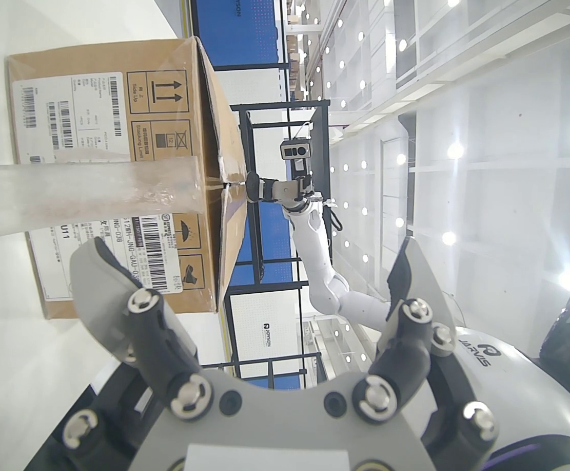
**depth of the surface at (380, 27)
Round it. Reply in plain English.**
Roughly 432 cm from the viewpoint.

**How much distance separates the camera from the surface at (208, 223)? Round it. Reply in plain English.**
It's 22 cm away.

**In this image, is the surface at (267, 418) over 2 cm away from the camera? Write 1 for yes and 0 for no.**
1

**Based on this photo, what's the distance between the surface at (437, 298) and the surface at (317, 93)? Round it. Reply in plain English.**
Roughly 638 cm in a straight line.

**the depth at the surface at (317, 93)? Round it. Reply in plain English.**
Maybe 552 cm.

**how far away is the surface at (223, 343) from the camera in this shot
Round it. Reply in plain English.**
About 339 cm.

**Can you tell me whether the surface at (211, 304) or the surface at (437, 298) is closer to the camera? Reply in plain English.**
The surface at (437, 298).

